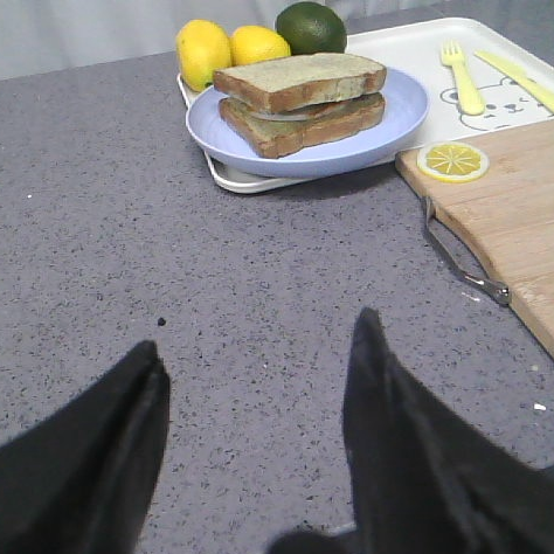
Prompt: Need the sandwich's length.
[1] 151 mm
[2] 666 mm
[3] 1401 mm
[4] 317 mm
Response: [1]

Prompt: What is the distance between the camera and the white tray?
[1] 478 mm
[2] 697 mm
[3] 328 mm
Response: [2]

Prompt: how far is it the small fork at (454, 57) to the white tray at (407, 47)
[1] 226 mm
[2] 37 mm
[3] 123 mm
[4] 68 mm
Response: [4]

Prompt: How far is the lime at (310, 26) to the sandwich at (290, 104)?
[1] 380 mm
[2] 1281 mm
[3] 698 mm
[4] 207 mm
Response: [4]

